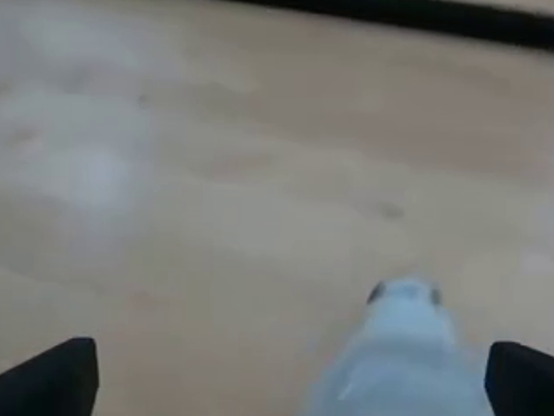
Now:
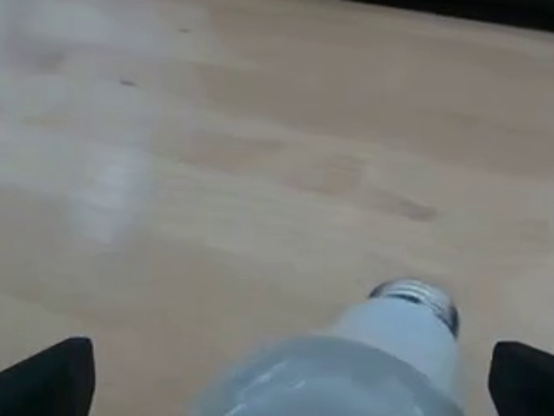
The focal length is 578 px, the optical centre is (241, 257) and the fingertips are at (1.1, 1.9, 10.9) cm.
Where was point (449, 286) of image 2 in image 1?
[428, 277]
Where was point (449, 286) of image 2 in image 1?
[428, 277]
